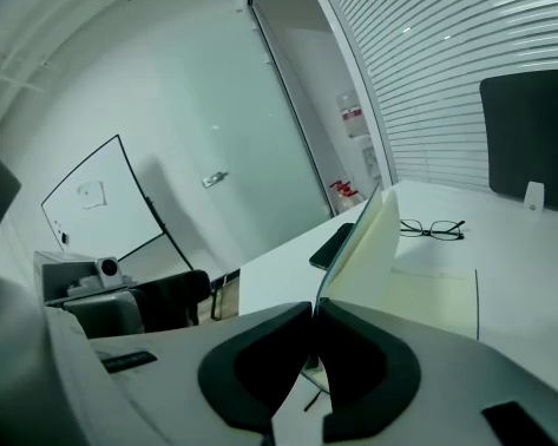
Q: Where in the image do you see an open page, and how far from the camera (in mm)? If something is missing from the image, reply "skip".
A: (439, 299), 161 mm
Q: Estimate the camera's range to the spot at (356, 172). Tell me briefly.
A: 1680 mm from the camera.
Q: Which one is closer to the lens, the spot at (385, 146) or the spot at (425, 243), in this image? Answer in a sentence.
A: The spot at (425, 243) is closer to the camera.
